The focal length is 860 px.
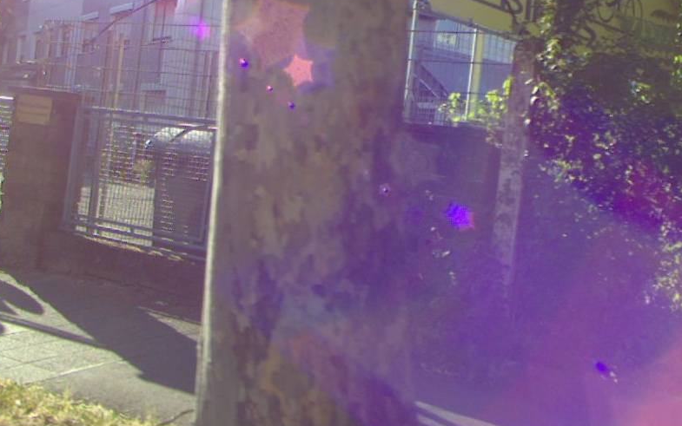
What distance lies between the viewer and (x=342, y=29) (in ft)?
7.74

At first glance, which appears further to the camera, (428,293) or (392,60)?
(428,293)

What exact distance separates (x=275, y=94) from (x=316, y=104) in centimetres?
12

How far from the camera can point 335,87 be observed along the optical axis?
7.80ft

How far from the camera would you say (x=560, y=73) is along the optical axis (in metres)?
5.14

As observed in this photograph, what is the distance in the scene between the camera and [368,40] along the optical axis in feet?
7.80

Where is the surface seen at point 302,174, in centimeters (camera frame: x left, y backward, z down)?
(11, -239, -10)

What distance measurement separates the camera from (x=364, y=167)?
241 centimetres

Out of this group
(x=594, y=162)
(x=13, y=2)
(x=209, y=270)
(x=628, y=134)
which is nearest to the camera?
(x=594, y=162)

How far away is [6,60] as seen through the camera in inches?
2026

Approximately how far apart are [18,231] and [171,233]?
1.68 m

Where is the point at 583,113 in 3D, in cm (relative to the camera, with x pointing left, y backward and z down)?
(-147, -519, -59)

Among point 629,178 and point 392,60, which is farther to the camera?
point 629,178

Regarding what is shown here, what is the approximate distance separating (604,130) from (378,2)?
10.2 ft

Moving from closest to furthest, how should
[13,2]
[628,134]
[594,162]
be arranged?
[594,162] → [628,134] → [13,2]

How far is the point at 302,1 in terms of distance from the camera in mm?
2347

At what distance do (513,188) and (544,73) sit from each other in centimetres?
74

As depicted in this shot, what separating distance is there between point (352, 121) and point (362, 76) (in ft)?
0.41

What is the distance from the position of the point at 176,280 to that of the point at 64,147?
1827mm

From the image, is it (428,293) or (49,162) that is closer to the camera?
(428,293)

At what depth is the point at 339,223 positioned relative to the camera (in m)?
2.40

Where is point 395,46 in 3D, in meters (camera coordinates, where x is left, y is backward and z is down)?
(-0.16, -2.44, -0.46)

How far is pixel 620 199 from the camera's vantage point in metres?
5.53
